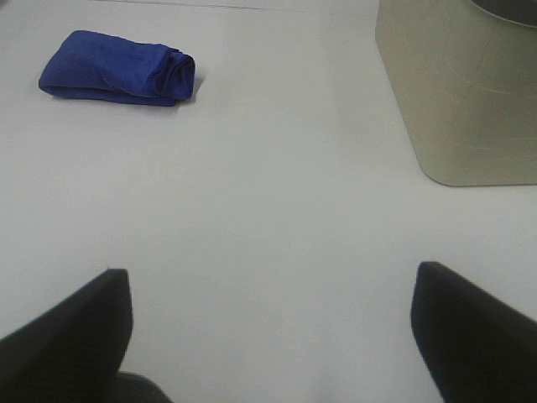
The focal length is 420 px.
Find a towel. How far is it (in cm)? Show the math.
Location: (118, 68)
Endpoints: (48, 62), (195, 74)
Apparent span = √((195 − 48)² + (74 − 62)²) = 147 px
Physical span ≈ 18.0 cm
Distance = focal length × physical span ÷ apparent span = 420 × 18.0 ÷ 147 = 51.4 cm
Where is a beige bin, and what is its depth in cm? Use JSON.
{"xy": [457, 93], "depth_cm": 34.8}
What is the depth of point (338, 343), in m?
0.35
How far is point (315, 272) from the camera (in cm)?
38.5
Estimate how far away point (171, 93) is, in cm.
50.6
